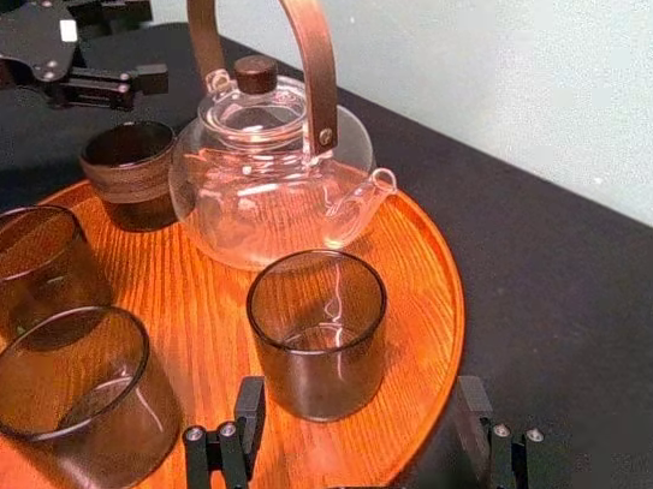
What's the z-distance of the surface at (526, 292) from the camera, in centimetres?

approx. 29.6 centimetres

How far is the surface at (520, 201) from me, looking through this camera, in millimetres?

approx. 370 millimetres

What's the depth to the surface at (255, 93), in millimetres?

approx. 286 millimetres

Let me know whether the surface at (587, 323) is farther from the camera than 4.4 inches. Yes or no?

yes

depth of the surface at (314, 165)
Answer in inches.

approx. 10.9 inches

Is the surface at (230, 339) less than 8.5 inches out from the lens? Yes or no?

no

